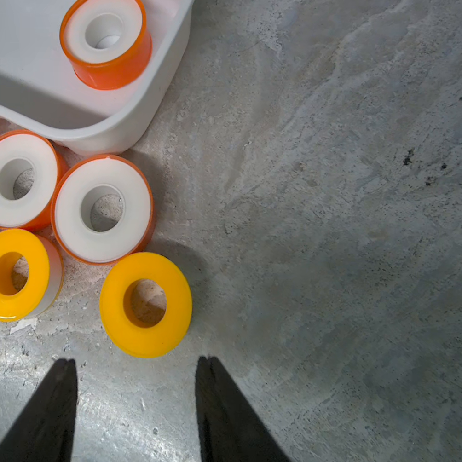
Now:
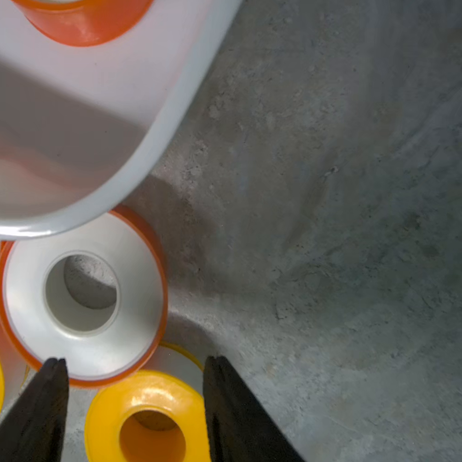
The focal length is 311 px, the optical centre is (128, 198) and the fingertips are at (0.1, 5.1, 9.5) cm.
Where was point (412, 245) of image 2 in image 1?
[301, 181]
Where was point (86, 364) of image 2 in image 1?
[103, 251]
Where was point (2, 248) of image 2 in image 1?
[57, 184]
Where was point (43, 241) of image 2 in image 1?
[81, 179]
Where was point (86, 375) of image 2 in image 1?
[103, 259]
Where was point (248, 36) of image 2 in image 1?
[195, 81]
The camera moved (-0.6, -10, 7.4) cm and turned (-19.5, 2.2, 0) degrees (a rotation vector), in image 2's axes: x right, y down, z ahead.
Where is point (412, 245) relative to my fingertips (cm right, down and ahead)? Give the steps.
Match in image 1: (301, 181)
Lens distortion: small
Corrected for the turn = (301, 181) rotated by (19.5, -2.2, 0) degrees = (299, 70)
Parallax in y = 70 - 245 = -175 px
Pixels from centre = 70 - 198 = -128 px
Depth = (focal length × move down - pixels from centre × move ahead) / parallax = (311 × (-10) - (-128) × 7.4) / (-175) = (-3110 - (-947.2)) / (-175) = -2162.8 / (-175) = 12.4 cm
Right of the camera = (x - centre x) × depth / focal length = (412 - 128) × 12.4 / 311 = 11.3 cm
Down from the camera = (y - centre y) × depth / focal length = (245 - 198) × 12.4 / 311 = 1.9 cm
Offset = (right, down, depth) - fingertips = (11.3, 1.9, 12.4) - (0.1, 5.1, 9.5) = (11.2, -3.2, 2.9) cm
Would the fingertips close on that exact spot? no
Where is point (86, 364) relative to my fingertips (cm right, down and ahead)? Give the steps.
Match in image 1: (103, 251)
Lens distortion: small
Corrected for the turn = (103, 251) rotated by (19.5, -2.2, 0) degrees = (91, 144)
Parallax in y = 144 - 364 = -220 px
Pixels from centre = 144 - 198 = -54 px
Depth = (focal length × move down - pixels from centre × move ahead) / parallax = (311 × (-10) - (-54) × 7.4) / (-220) = (-3110 - (-399.6)) / (-220) = -2710.4 / (-220) = 12.3 cm
Right of the camera ≈ -1.7 cm
Down from the camera ≈ 6.2 cm
Offset = (right, down, depth) - fingertips = (-1.7, 6.2, 12.3) - (0.1, 5.1, 9.5) = (-1.8, 1.1, 2.8) cm
Would the fingertips close on that exact spot? no
